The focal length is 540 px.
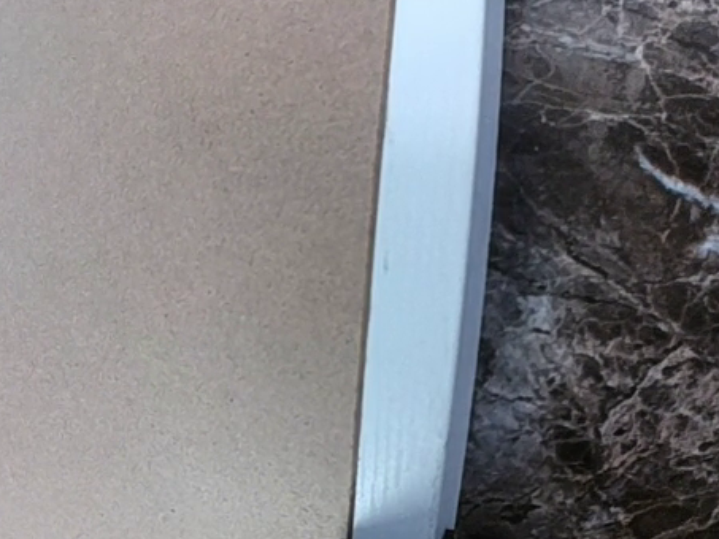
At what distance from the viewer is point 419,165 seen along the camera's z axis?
82 millimetres

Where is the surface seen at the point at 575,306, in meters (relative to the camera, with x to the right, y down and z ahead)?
(0.036, 0.006, 0.086)

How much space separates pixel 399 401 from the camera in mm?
82

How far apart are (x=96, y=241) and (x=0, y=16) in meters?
0.106

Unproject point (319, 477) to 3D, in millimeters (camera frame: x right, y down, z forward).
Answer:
(-8, 40, 98)

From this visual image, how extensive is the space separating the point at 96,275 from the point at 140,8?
0.218 feet

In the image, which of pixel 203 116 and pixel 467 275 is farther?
pixel 203 116

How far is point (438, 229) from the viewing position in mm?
81

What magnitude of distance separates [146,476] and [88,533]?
43mm

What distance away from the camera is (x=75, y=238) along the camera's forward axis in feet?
0.416

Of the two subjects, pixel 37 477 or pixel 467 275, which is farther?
pixel 37 477

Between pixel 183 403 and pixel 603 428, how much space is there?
0.279 ft

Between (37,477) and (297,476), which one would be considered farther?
(37,477)

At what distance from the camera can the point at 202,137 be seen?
108mm

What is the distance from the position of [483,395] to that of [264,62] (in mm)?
76

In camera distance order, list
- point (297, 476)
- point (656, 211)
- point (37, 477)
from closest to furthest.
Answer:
1. point (656, 211)
2. point (297, 476)
3. point (37, 477)

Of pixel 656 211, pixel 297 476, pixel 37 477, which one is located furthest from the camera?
pixel 37 477

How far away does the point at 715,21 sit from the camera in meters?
0.072

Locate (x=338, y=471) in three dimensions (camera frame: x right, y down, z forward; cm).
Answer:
(-0.4, 3.8, 9.6)

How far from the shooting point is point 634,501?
0.081m

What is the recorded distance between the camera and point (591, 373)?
3.34 inches

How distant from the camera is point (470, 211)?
0.263 ft

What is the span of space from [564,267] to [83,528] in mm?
150
